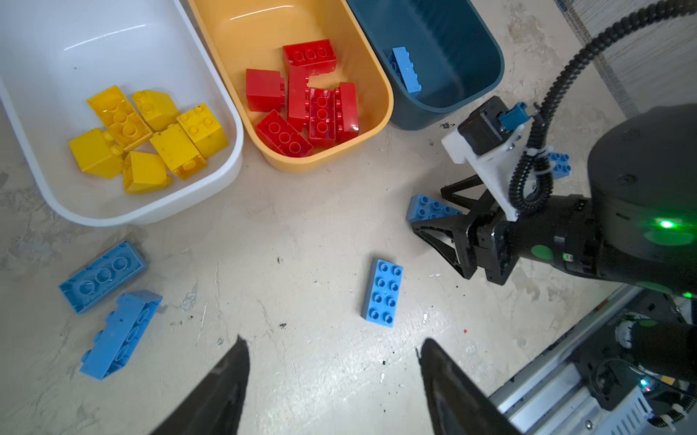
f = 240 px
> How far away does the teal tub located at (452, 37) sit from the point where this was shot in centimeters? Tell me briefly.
Estimated at 36.9 cm.
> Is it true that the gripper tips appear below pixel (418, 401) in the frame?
No.
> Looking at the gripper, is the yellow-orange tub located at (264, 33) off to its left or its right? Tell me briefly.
The yellow-orange tub located at (264, 33)? left.
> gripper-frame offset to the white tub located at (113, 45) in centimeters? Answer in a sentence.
I'd say 26.0 cm to the left, 12.2 cm up and 27.0 cm forward.
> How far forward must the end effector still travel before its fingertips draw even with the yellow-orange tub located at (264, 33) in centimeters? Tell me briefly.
31.8 cm forward.
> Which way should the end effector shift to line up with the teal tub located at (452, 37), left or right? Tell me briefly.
Right, as far as I can tell.
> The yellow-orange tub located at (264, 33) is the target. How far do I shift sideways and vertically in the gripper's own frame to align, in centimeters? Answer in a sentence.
The sideways and vertical offset from the gripper's axis to the yellow-orange tub located at (264, 33) is 9.5 cm to the left and 13.8 cm up.
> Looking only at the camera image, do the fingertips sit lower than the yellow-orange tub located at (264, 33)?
Yes.
